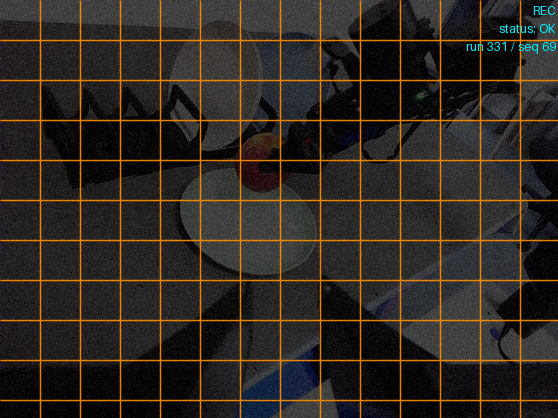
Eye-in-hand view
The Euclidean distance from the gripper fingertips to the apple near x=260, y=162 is 382 mm.
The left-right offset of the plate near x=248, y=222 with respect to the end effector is 53 mm left.
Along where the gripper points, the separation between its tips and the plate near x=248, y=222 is 417 mm.
